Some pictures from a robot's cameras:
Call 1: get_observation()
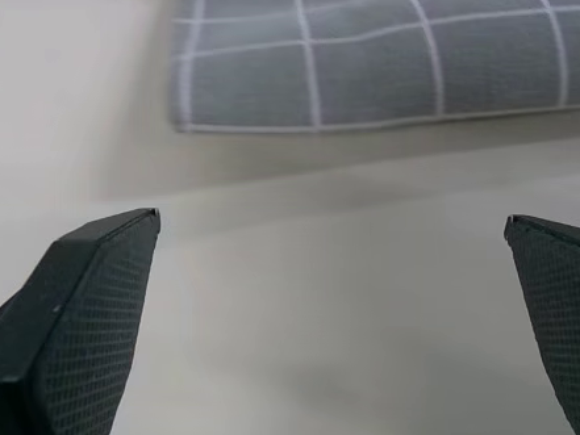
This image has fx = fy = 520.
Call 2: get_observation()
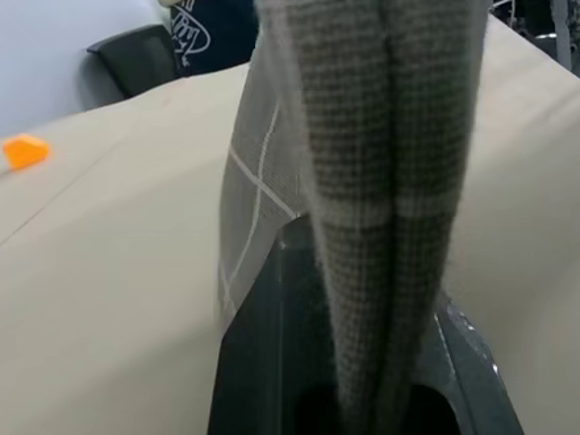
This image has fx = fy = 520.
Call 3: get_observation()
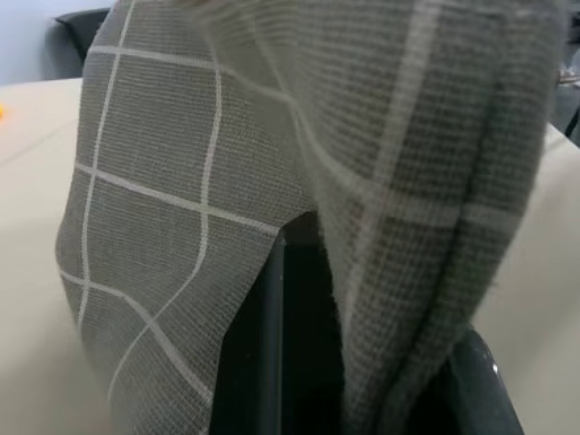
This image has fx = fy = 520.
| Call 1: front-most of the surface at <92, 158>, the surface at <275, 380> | surface at <275, 380> |
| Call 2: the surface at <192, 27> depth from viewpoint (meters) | 1.028 |
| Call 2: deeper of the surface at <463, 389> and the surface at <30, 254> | surface at <30, 254> |
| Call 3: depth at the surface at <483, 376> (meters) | 0.063 |
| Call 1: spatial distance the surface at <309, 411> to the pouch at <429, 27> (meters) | 0.124 |
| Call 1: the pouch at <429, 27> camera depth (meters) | 0.167 |
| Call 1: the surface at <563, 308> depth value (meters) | 0.082 |
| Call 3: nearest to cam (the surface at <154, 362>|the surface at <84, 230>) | surface at <154, 362> |
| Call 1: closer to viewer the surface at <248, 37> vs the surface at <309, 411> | surface at <309, 411> |
